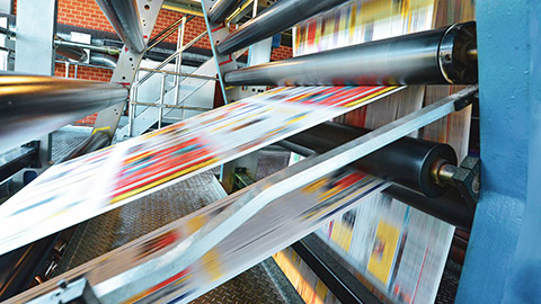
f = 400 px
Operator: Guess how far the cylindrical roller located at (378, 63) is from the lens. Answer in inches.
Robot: It's 70.8 in away.
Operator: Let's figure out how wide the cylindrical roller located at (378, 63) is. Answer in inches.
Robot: 7.4 in or so.
